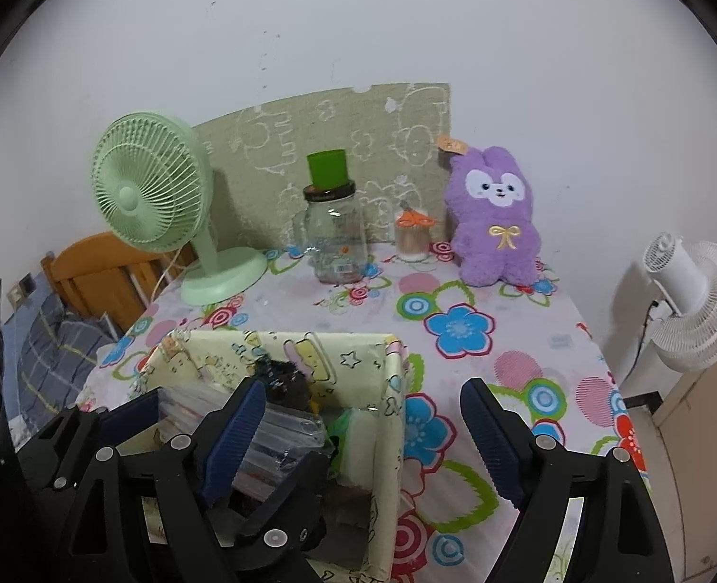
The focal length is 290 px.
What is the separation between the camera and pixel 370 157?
0.455 metres

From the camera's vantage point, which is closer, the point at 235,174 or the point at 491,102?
the point at 491,102

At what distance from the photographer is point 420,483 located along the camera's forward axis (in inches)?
7.29

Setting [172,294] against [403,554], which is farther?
[172,294]

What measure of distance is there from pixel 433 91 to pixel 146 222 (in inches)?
18.24

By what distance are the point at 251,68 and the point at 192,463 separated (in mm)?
555

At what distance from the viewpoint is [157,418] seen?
0.416 feet

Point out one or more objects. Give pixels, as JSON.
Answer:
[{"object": "white fan", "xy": [693, 302]}]

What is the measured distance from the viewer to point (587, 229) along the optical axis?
1.460ft

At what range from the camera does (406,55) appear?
0.345 metres

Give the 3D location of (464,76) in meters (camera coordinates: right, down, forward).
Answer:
(0.165, -0.343, 0.350)

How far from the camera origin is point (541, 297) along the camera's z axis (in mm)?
349

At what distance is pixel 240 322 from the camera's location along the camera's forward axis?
383 mm

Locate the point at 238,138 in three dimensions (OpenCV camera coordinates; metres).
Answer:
(-0.220, -0.284, 0.454)

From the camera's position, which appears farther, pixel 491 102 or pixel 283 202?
pixel 283 202

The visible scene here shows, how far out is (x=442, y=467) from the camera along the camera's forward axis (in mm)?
194

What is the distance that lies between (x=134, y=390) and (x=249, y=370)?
0.323 feet

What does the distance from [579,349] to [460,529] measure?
0.241m
